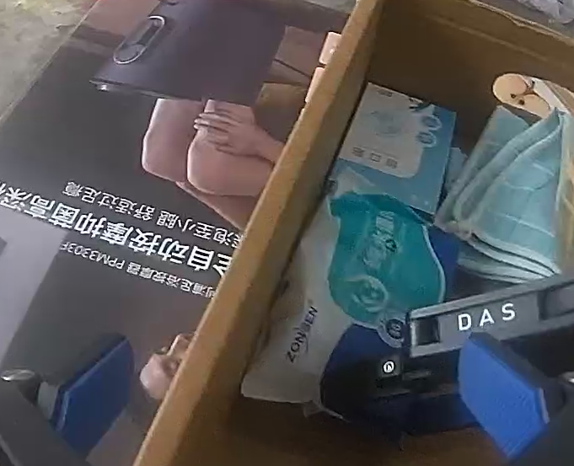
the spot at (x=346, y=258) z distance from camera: 32.4 centimetres
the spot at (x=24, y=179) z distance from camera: 43.5 centimetres
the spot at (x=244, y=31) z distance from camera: 58.9 centimetres
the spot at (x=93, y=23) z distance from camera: 56.4 centimetres
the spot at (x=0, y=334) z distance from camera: 36.1 centimetres
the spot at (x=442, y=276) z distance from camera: 33.5 centimetres
